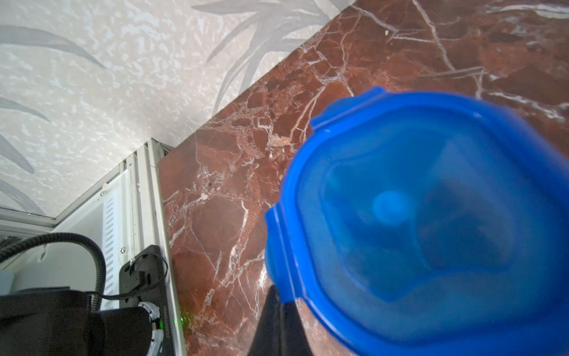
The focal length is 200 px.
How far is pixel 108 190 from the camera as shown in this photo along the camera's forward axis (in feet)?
1.296

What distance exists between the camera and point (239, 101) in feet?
1.142

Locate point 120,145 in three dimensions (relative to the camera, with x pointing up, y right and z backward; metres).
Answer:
(0.063, -0.314, -0.397)

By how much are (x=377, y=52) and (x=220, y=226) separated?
30.6 cm

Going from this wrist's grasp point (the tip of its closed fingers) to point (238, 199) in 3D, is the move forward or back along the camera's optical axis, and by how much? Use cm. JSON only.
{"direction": "forward", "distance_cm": 17.6}

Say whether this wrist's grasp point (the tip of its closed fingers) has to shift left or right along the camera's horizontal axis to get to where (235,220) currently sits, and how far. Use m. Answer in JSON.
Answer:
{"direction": "left", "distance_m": 0.056}

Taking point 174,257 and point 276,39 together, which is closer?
point 174,257

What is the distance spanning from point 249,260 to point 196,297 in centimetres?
8.0

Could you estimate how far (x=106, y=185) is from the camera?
0.411 m

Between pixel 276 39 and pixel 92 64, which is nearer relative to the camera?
pixel 92 64

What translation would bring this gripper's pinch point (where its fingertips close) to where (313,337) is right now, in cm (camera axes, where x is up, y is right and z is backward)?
(-8.4, 3.2, -8.6)

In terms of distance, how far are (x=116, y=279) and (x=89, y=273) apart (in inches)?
3.04

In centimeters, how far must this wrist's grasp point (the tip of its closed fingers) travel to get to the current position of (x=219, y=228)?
18.7

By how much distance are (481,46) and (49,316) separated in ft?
1.527

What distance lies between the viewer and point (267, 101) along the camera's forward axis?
0.320 meters

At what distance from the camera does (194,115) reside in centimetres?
41.8

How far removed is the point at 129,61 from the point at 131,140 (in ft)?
0.478

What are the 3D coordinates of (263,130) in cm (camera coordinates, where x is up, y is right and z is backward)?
(6.9, -2.2, -30.1)

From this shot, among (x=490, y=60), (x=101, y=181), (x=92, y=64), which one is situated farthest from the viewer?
(x=101, y=181)

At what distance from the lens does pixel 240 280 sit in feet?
0.749

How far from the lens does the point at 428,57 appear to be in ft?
0.792

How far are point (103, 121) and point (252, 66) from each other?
0.287 meters

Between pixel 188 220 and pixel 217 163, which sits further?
pixel 217 163

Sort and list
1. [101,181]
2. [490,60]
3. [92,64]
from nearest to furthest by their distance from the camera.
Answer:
[490,60] < [92,64] < [101,181]

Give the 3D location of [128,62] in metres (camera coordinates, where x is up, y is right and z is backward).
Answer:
(0.172, -0.235, -0.314)

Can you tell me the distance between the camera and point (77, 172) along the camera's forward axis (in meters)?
0.398

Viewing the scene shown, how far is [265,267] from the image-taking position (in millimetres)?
222
